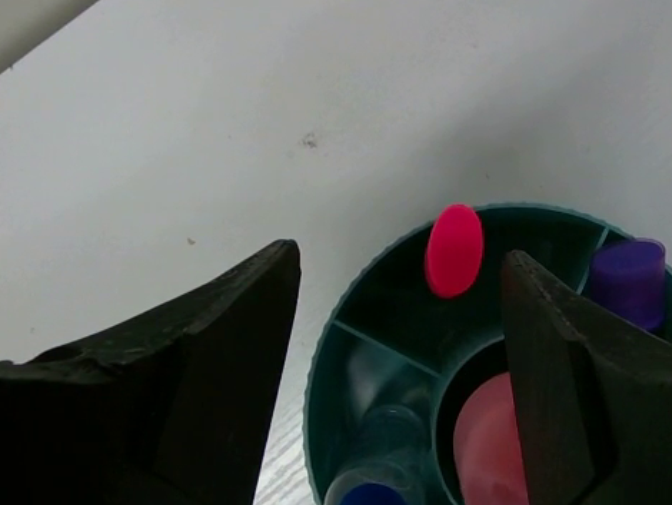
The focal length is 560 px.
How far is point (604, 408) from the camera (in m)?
0.064
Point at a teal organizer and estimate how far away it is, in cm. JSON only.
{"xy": [348, 306], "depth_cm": 19.7}
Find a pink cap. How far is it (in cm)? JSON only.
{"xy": [453, 251], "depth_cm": 17.7}
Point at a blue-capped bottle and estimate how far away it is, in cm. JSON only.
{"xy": [369, 504], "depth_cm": 14.9}
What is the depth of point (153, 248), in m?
0.295
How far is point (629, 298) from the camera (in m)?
0.188
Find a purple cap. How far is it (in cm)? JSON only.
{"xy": [628, 276], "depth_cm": 18.7}
